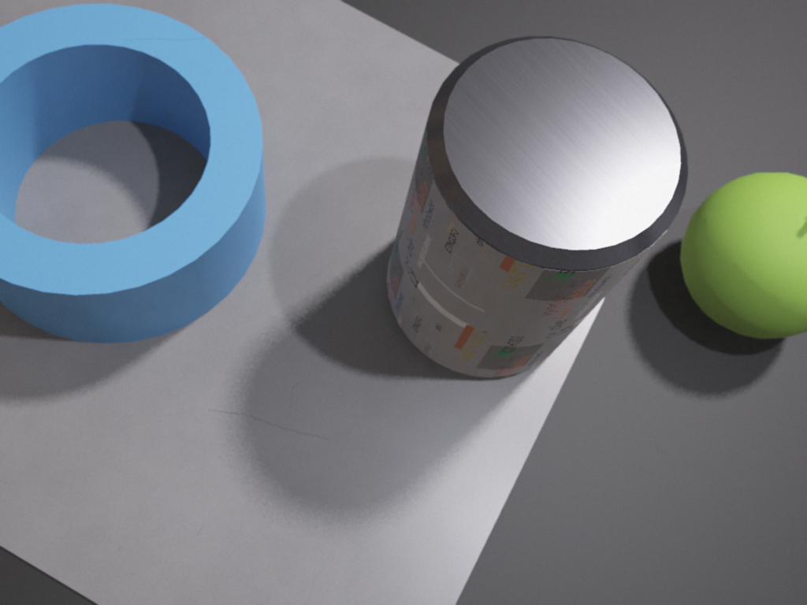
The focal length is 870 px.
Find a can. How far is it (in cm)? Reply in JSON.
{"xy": [529, 202], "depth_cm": 22.7}
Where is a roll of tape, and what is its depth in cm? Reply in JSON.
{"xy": [139, 83], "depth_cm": 32.0}
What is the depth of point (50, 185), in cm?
33.1
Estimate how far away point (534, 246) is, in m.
0.22
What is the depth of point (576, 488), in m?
0.32
